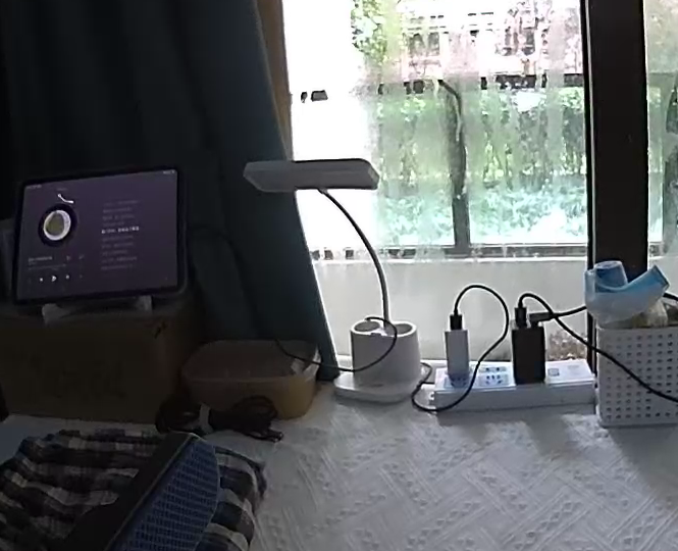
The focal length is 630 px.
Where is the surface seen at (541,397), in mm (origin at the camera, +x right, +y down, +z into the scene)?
(224, 139, 671)

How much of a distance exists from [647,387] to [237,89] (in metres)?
0.54

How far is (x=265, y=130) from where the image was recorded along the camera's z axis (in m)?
0.69

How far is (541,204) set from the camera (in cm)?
74.0

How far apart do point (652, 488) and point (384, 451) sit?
0.889 feet

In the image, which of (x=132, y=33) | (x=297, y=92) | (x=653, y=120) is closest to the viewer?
(x=653, y=120)

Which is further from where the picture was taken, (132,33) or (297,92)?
(297,92)

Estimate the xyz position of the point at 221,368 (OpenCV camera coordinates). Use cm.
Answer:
(-14.3, 11.0, 74.0)

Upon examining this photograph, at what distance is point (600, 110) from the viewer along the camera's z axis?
2.097 ft

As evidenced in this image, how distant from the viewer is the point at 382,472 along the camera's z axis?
0.60 m

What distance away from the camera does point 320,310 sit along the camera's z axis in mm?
774

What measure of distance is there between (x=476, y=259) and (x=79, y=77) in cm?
59.4

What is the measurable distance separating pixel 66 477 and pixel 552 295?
1.986 feet

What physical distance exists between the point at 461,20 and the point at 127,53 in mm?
417

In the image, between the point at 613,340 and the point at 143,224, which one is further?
the point at 143,224

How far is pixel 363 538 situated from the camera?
50.6 cm

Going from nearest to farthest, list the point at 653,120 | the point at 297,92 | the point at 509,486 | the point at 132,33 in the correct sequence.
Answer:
the point at 509,486, the point at 653,120, the point at 132,33, the point at 297,92

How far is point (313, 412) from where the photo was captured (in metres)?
0.73

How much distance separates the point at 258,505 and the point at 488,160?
0.48 metres

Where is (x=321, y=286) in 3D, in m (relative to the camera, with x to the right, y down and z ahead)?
(-0.023, 0.014, 0.831)

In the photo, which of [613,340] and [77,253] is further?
[77,253]

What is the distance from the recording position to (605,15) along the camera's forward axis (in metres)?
0.60

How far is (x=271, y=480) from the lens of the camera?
607mm
